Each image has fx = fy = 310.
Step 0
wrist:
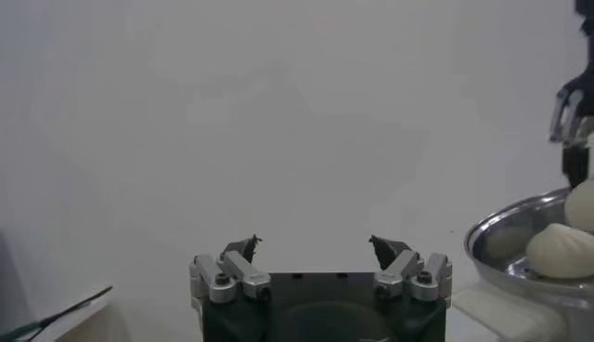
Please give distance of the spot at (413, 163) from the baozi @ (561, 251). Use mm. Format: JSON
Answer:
{"estimate_mm": 334}
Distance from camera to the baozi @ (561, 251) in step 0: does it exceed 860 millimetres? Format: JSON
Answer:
{"estimate": false}
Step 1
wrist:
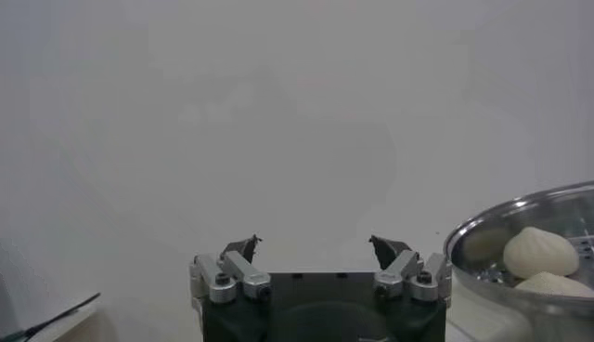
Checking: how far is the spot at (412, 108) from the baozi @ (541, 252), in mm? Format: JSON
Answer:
{"estimate_mm": 381}
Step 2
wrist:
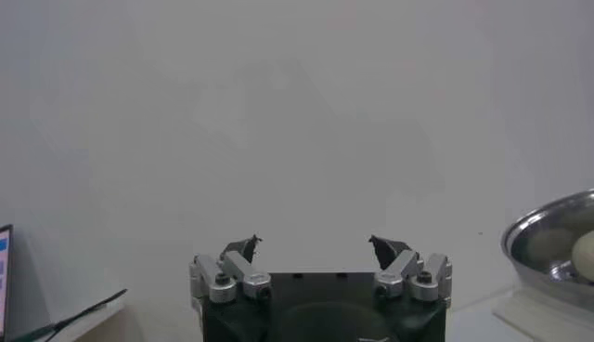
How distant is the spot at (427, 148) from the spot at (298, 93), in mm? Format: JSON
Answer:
{"estimate_mm": 284}
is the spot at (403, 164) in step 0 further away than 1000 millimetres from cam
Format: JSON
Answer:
{"estimate": false}
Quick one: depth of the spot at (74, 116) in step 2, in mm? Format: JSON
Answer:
{"estimate_mm": 639}
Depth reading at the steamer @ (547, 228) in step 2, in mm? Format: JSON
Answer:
{"estimate_mm": 368}
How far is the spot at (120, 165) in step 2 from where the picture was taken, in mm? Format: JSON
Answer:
{"estimate_mm": 644}
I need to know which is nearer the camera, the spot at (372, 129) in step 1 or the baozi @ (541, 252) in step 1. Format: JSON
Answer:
{"estimate": "baozi @ (541, 252) in step 1"}
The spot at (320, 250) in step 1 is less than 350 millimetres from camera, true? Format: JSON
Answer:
{"estimate": false}
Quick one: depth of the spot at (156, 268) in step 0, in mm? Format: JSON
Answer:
{"estimate_mm": 673}
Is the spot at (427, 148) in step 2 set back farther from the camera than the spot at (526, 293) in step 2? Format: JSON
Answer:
{"estimate": true}
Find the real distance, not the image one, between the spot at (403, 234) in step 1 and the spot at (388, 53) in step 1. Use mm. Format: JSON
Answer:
{"estimate_mm": 399}
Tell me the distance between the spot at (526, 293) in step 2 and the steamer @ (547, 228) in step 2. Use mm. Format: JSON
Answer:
{"estimate_mm": 134}
